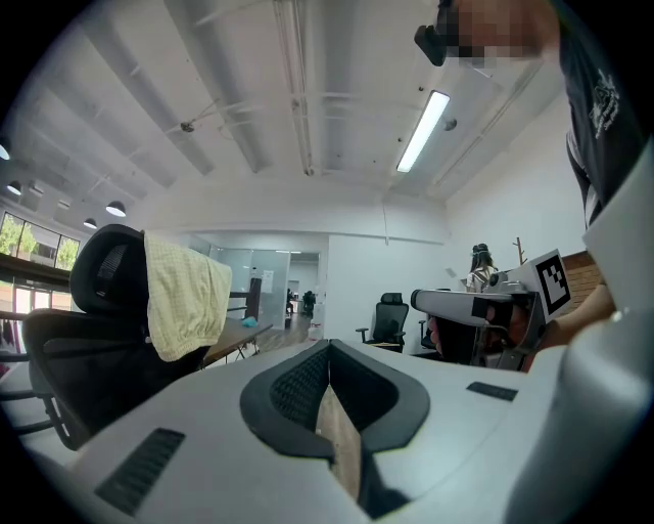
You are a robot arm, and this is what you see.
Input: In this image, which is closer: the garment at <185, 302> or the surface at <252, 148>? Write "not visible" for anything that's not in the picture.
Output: The garment at <185, 302>.
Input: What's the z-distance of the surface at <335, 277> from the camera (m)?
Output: 2.7 m.
